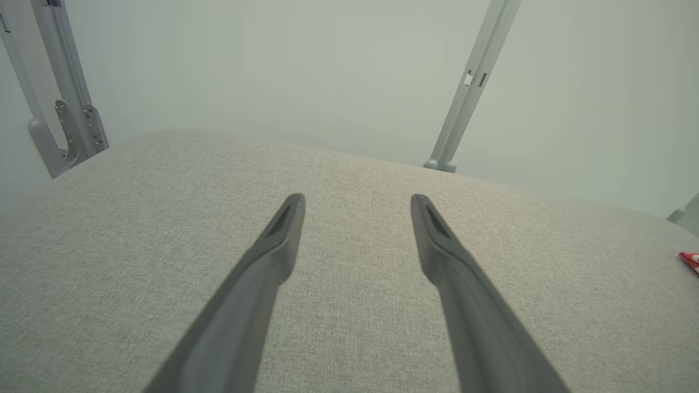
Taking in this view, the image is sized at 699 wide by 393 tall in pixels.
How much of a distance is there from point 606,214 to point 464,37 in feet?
1.468

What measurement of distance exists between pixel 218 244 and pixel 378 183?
208mm

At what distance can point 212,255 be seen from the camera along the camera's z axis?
222 mm

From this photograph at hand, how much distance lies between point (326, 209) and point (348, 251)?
2.40 inches

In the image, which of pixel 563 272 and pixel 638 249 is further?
pixel 638 249

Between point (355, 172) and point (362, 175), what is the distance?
0.034ft

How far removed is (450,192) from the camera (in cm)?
37.9

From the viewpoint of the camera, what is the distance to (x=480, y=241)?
0.297 metres

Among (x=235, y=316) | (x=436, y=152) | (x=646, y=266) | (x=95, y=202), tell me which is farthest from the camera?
(x=436, y=152)

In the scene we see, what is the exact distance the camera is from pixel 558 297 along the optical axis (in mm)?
251

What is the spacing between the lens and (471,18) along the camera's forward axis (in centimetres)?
56.6

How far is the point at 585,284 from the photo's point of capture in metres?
0.272

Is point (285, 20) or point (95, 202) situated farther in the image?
point (285, 20)

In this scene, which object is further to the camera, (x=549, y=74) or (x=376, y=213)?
(x=549, y=74)

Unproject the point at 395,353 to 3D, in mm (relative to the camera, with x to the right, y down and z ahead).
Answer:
(33, 117, 187)

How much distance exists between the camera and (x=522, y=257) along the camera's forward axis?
0.288 m

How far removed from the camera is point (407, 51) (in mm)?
610

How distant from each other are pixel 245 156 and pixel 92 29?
21.71 inches

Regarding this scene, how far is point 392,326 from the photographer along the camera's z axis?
0.202 metres

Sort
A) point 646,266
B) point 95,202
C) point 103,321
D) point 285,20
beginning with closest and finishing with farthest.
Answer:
point 103,321
point 95,202
point 646,266
point 285,20

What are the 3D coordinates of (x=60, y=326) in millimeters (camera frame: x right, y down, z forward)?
(-187, 89, 159)

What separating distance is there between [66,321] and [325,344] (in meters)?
0.171

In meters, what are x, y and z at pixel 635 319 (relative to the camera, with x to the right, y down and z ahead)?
(0.283, 0.128, 0.245)
